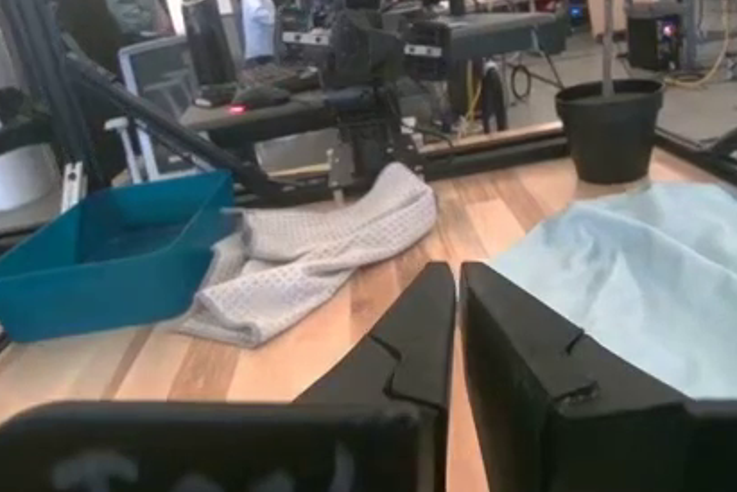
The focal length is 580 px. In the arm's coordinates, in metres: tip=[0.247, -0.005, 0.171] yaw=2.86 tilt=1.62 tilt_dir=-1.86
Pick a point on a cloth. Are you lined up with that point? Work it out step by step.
Cloth: pixel (286, 268)
Going straight down, the gripper lands: below the image
Gap right in the image ~ -0.133 m
Gap up in the image ~ 0.376 m
Image right, in the arm's axes = (cos(yaw), sin(yaw)) = (cos(2.86), sin(2.86)) = (-0.961, 0.278)
Image up, in the arm's axes = (-sin(yaw), cos(yaw)) = (-0.278, -0.961)
Move = gap right * image right + gap up * image up = -0.133 * (-0.961, 0.278) + 0.376 * (-0.278, -0.961) = (0.023, -0.398) m
Target = tip + move = (0.247, -0.005) + (0.023, -0.398) = (0.270, -0.403) m
Length of the move = sqrt(0.023**2 + (-0.398)**2) = 0.399 m
Lined up (within 0.02 m)? 0.399 >= 0.02, so no
